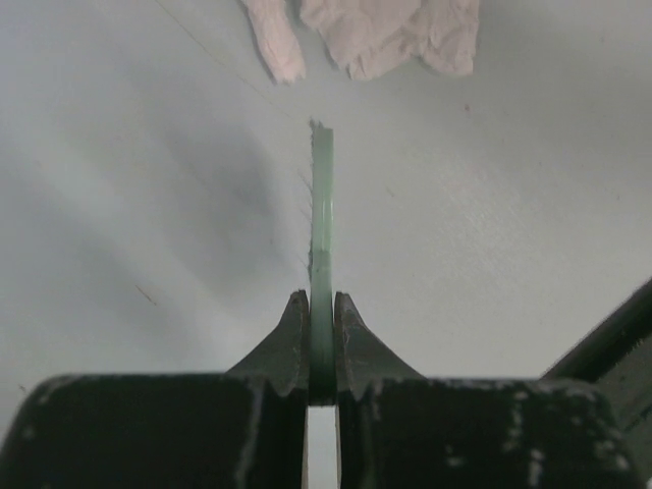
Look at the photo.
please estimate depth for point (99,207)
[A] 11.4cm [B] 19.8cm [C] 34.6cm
[C] 34.6cm

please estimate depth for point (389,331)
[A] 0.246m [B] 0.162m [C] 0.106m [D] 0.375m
[D] 0.375m

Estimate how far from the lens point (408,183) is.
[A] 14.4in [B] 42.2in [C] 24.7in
[A] 14.4in

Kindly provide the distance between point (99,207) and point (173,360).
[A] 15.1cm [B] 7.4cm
[A] 15.1cm

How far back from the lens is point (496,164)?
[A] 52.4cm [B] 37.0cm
[B] 37.0cm

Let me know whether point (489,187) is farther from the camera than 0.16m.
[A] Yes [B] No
[A] Yes

